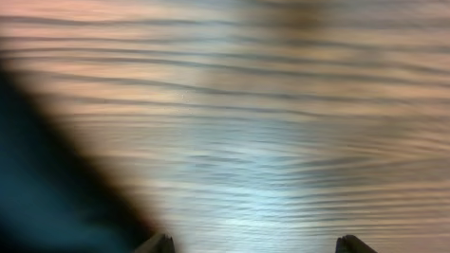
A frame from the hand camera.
From the wrist camera view, how far is the dark fabric @ 50,229 from the fingertips, in cm? Tell me briefly. Distance from the claw tips to the dark fabric @ 50,229 is estimated at 11.7cm.
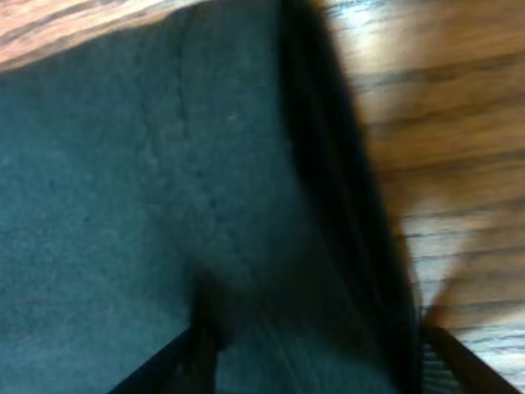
From the wrist camera view, how far is the dark fabric @ 91,190 from the fingertips, in cm? Tell me briefly. Distance from the claw tips to the dark fabric @ 91,190 is estimated at 5.5cm.
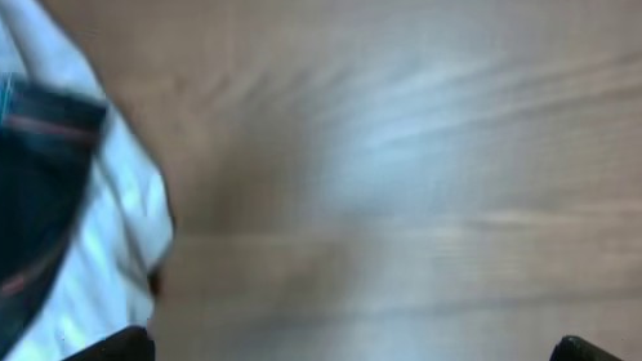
From the wrist camera view, how far is the dark fabric @ 19,129 from the fingertips, in cm? Tell me briefly. Distance from the claw tips to the dark fabric @ 19,129 is estimated at 21.6cm.
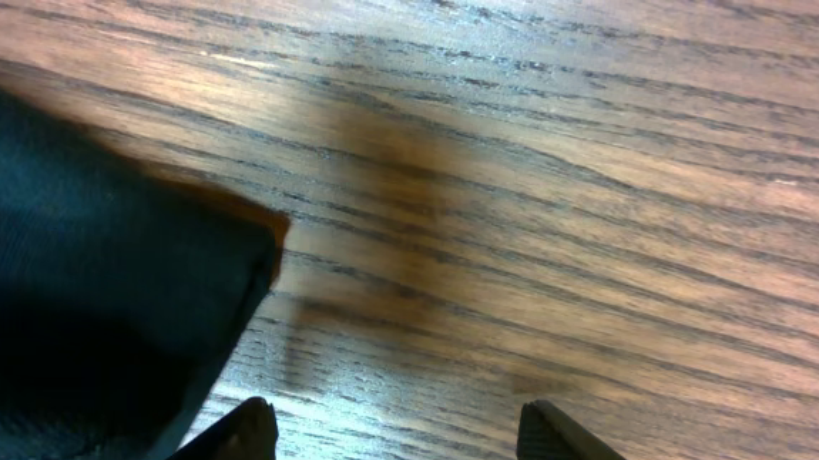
From the wrist camera view, how far is the dark fabric @ 107,278 from the fingertips, in cm? Tell me briefly. Distance from the claw tips to the dark fabric @ 107,278 is estimated at 6.7cm.
